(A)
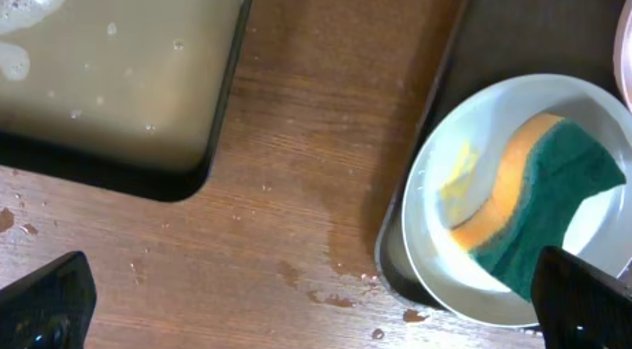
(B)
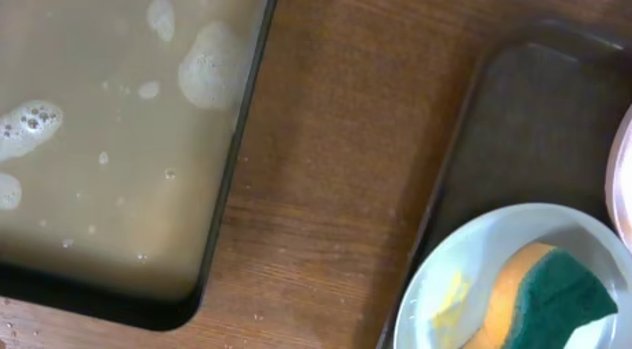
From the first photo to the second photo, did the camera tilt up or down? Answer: up
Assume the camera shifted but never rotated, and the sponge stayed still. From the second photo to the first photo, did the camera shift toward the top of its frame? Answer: no
